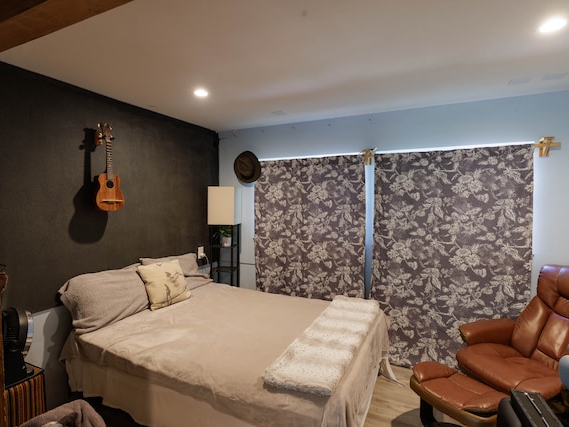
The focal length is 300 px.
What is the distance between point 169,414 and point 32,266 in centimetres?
150

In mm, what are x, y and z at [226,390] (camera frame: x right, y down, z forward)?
(-311, 947, 1576)

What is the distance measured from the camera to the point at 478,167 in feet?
9.09

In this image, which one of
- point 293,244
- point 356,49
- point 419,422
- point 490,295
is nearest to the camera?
point 356,49

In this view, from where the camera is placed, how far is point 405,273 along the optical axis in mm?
3041

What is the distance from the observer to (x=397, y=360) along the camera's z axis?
10.0ft

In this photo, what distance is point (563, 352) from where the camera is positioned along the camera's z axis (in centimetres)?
216

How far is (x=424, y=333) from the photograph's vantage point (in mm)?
2959

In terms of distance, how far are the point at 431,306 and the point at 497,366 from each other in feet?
2.90

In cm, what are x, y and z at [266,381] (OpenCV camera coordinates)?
(-9, 87, 152)

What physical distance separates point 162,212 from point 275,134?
1.66 metres

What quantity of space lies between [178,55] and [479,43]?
1872 millimetres

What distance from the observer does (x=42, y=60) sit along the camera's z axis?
1.98 meters

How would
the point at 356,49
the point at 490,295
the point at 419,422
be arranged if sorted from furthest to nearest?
the point at 490,295
the point at 419,422
the point at 356,49

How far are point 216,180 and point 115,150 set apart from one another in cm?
149

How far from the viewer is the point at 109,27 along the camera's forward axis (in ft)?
5.22

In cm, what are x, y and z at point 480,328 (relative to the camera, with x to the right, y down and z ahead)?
(160, 94, 243)

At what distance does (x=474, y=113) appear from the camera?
286 cm

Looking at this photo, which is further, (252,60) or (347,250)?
(347,250)

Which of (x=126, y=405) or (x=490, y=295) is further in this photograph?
(x=490, y=295)

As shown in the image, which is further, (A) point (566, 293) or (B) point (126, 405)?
(A) point (566, 293)

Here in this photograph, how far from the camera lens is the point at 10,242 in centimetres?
205

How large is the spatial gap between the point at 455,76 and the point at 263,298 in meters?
2.53
